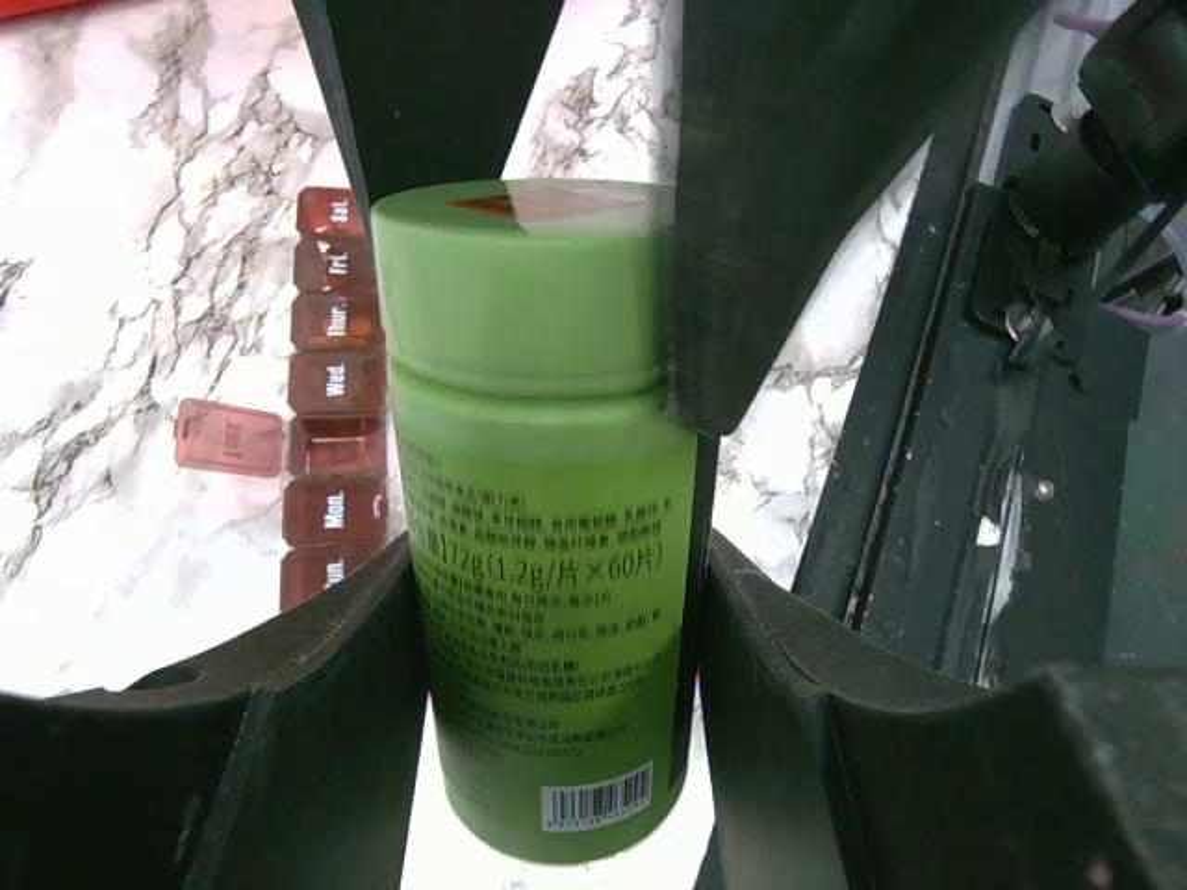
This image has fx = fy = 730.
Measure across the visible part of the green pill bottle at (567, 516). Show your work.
True size ≈ 4.4 cm
Edge pixels: (409, 536), (711, 499)
Apparent size = √((711 − 409)² + (536 − 499)²) = 304 px
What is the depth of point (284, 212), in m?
0.355
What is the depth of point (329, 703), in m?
0.085
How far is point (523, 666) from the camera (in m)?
0.104
